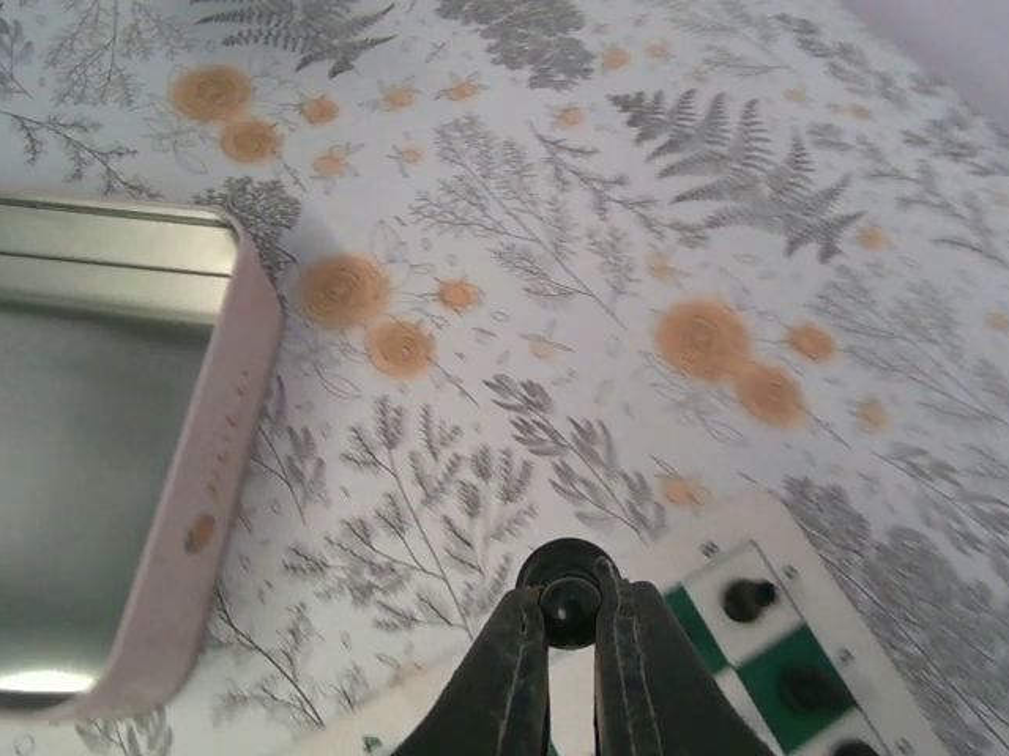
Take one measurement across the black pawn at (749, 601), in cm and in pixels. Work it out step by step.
Actual size ~ 2.1 cm
Edge pixels: (722, 601), (773, 601)
Size in pixels = 773 - 722 = 51 px
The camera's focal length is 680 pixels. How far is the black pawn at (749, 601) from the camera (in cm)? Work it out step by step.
Distance from the camera = focal length * actual size / size in pixels = 680 * 2.1 / 51 = 28.0 cm
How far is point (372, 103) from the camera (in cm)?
36.8
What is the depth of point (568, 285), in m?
0.332
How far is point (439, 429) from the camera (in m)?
0.293
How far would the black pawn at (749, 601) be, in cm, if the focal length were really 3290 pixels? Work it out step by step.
Distance from the camera = focal length * actual size / size in pixels = 3290 * 2.1 / 51 = 135.5 cm
